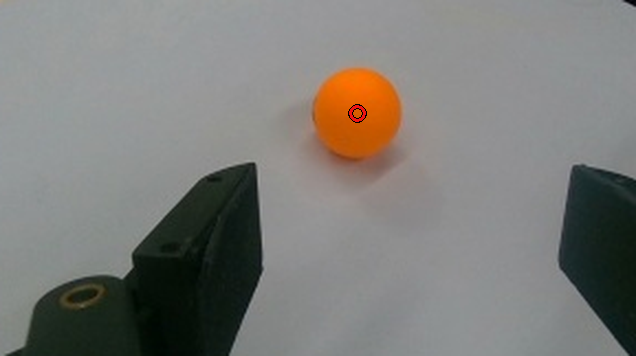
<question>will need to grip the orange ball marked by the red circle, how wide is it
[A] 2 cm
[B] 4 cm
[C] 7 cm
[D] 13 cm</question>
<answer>[B] 4 cm</answer>
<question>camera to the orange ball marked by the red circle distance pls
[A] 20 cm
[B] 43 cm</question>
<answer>[A] 20 cm</answer>
